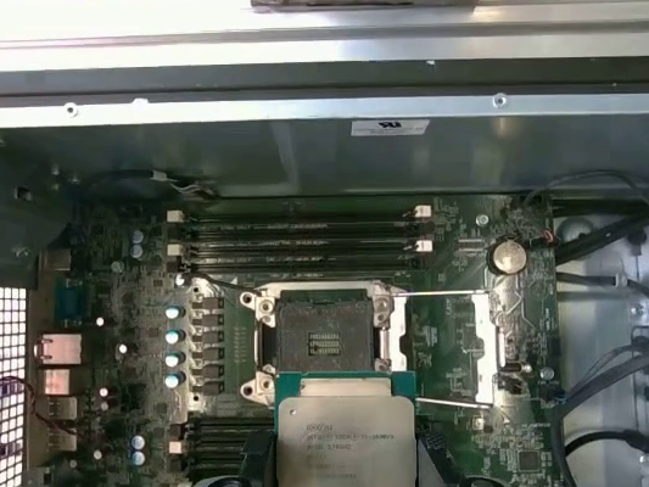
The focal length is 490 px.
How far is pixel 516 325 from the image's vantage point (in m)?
0.294

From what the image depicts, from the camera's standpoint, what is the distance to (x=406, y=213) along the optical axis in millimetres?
297

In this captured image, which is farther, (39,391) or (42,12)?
(39,391)

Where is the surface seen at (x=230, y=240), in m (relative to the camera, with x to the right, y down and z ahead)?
(-0.058, -0.002, 0.299)

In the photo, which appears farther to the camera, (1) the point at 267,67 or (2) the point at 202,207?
(2) the point at 202,207

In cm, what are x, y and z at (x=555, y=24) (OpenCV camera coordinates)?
(7.5, -7.1, 16.0)

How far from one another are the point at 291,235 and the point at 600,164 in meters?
0.173

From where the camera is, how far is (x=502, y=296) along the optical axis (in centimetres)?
29.7

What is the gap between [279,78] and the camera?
15.6 cm

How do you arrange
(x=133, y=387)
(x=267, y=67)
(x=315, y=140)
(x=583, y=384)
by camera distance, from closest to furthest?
(x=267, y=67), (x=315, y=140), (x=583, y=384), (x=133, y=387)

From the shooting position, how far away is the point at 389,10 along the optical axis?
16.0 centimetres

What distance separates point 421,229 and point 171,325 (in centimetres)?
16.3

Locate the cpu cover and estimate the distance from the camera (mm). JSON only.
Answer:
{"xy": [464, 346], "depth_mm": 293}

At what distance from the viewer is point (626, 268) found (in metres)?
0.316

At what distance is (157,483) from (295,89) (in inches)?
9.82

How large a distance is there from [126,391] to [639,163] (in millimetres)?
315

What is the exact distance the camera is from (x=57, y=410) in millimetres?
273

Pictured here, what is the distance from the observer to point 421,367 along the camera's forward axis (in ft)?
0.955
